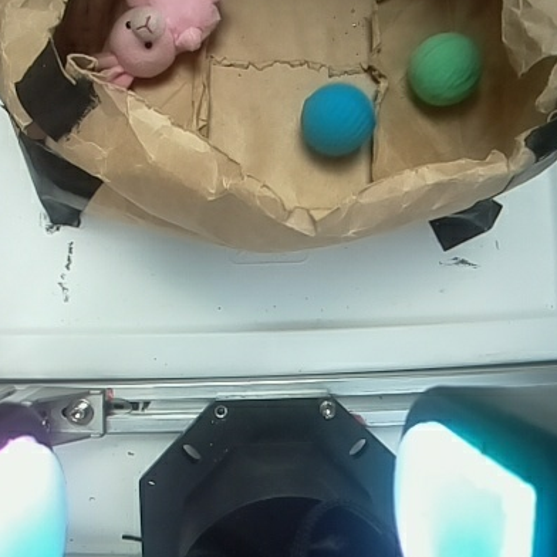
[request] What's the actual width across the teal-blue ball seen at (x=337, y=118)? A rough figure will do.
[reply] 0.04 metres
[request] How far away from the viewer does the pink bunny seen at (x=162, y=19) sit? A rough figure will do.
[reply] 0.26 metres
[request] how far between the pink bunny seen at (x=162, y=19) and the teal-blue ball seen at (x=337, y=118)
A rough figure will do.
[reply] 0.11 metres
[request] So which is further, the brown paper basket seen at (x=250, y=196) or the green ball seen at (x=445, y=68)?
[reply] the green ball
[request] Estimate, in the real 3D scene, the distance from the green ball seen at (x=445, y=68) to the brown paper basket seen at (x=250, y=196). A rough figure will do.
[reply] 0.18 metres
